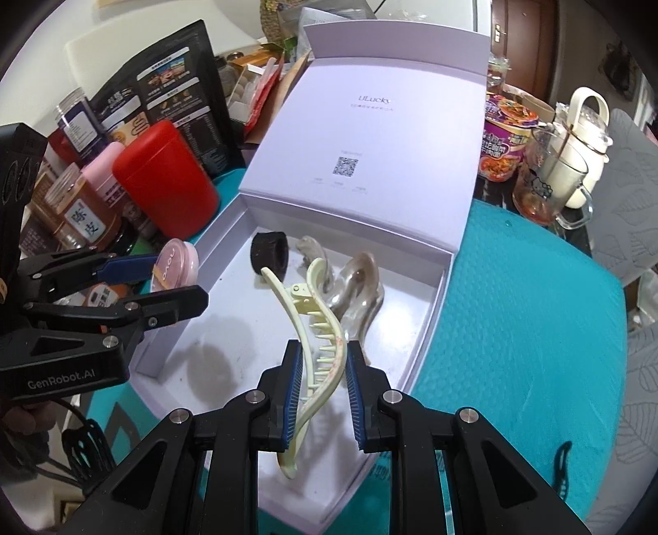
nearer item, point (164, 335) vs the compact at pixel (175, 268) ... The compact at pixel (175, 268).
closer: point (385, 485) or the teal mat at pixel (535, 329) ... Point (385, 485).
point (184, 95) depth (from camera) ... 23.6 cm.
point (483, 336) observed depth ... 18.8 cm.
the teal mat at pixel (535, 329) to the compact at pixel (175, 268) dist ... 29.6 cm.
depth at point (401, 374) ... 18.7 cm.
